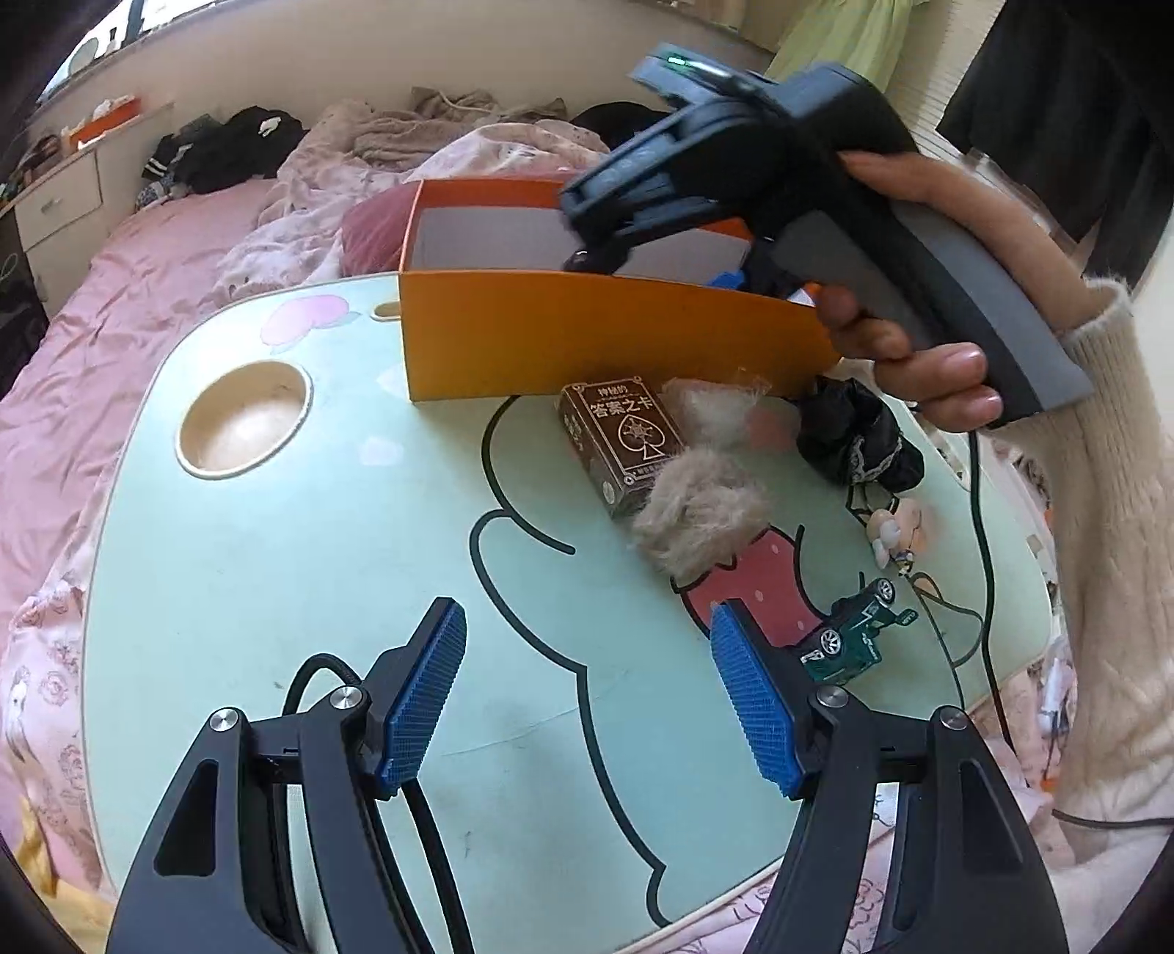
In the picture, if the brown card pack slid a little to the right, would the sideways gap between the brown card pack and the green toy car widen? no
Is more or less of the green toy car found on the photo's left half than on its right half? less
